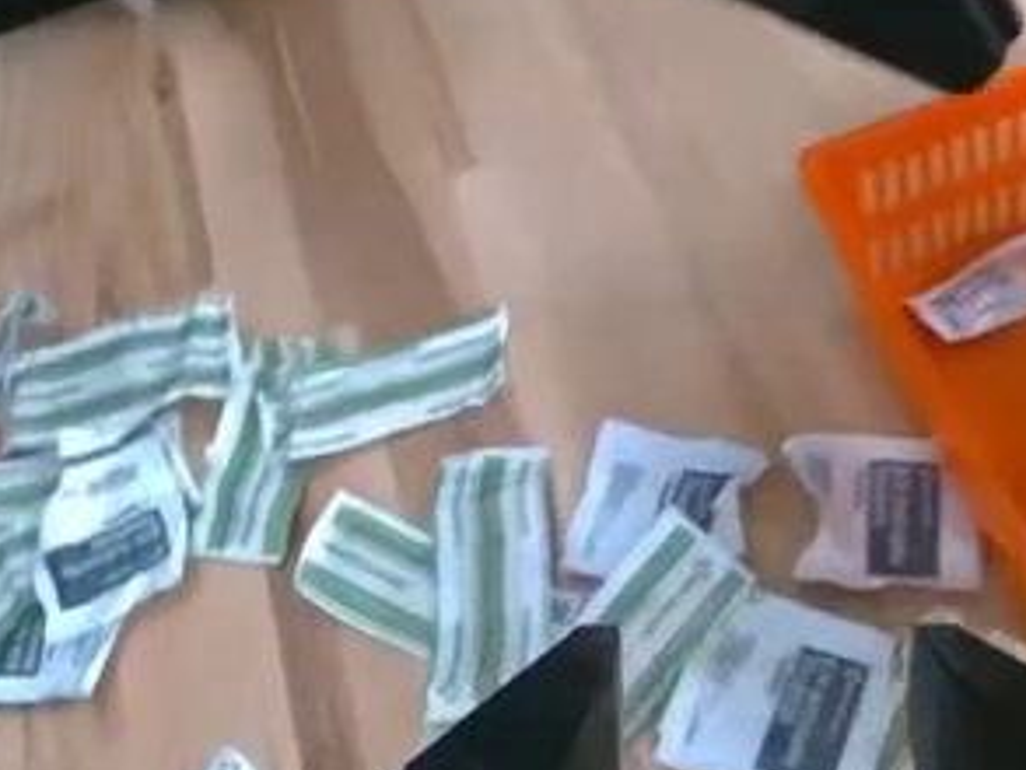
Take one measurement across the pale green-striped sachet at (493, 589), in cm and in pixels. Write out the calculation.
Actual size: about 3.3 cm
Endpoints: (435, 587), (547, 592)
Size in pixels = sqrt((547 - 435)^2 + (592 - 587)^2) = 112 px
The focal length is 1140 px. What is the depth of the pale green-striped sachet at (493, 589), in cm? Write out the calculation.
Depth = focal length * actual size / size in pixels = 1140 * 3.3 / 112 = 33.6 cm
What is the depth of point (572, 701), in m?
0.086
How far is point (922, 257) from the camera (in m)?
0.349
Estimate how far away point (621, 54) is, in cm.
42.2
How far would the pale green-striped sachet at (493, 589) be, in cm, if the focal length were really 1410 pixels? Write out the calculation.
Depth = focal length * actual size / size in pixels = 1410 * 3.3 / 112 = 41.5 cm
